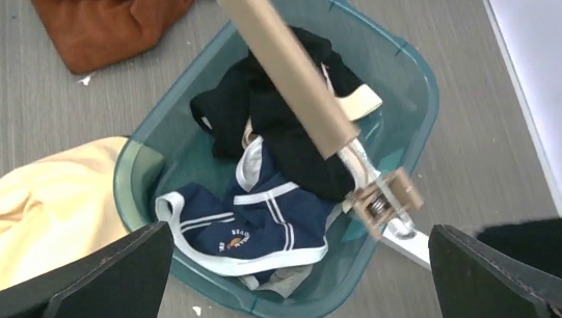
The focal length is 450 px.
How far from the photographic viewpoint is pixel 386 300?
0.51 m

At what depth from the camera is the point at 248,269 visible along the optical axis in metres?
0.43

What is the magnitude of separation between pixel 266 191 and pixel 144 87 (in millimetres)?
193

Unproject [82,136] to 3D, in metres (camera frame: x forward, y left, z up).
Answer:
(0.490, 0.210, 0.023)

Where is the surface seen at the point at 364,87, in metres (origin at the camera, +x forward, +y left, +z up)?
(0.584, -0.109, 0.092)

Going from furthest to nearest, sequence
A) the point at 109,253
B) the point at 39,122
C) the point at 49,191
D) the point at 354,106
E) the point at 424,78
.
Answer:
the point at 354,106
the point at 424,78
the point at 39,122
the point at 49,191
the point at 109,253

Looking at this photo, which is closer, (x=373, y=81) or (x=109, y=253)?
(x=109, y=253)

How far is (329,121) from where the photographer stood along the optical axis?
0.20 m

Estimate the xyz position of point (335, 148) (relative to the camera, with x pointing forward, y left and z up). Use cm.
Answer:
(20.4, -2.5, 0.5)

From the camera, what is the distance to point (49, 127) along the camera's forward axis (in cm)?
48.5

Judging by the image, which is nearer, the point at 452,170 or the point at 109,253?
the point at 109,253

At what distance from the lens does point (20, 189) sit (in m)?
0.43

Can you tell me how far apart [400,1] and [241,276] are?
19.04 inches

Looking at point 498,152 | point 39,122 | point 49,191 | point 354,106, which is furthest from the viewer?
point 498,152

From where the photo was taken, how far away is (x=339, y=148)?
0.20 m

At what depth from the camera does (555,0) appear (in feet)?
2.10

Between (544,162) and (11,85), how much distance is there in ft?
2.29

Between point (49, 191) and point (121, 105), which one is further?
point (121, 105)

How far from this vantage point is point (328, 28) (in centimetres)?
55.7

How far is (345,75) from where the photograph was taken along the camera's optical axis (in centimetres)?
58.4

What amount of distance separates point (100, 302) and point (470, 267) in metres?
0.09

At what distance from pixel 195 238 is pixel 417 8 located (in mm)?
488

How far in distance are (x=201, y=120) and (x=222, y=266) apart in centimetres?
16.6
